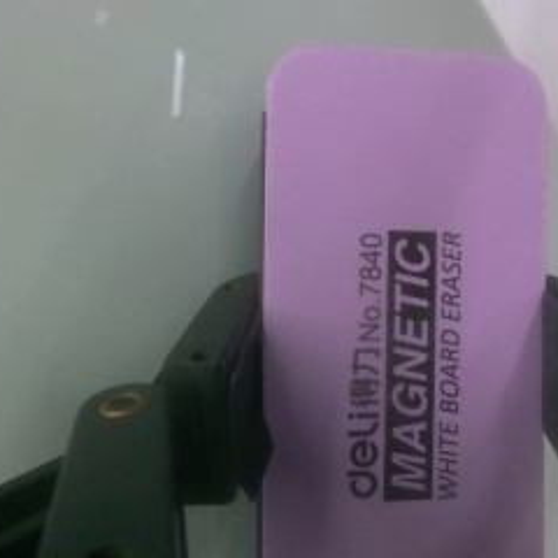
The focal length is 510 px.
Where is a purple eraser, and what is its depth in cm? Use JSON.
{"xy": [405, 170], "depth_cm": 7.9}
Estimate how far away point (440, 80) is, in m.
0.08
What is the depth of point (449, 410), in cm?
7.6
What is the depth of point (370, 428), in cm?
7.5
